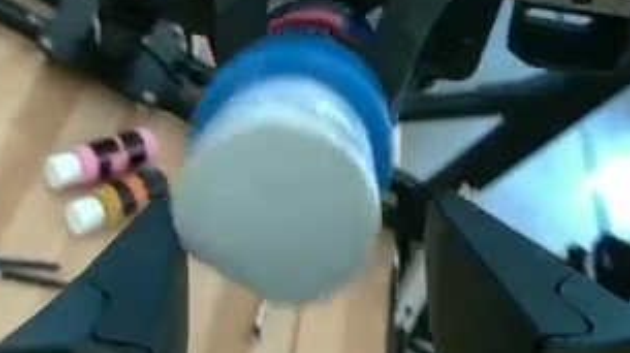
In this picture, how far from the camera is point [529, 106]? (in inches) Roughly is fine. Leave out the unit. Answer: 24
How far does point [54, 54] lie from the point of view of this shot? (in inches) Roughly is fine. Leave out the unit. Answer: 23
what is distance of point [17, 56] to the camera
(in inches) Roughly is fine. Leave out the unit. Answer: 23
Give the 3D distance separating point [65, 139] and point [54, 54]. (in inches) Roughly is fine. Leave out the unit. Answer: 3
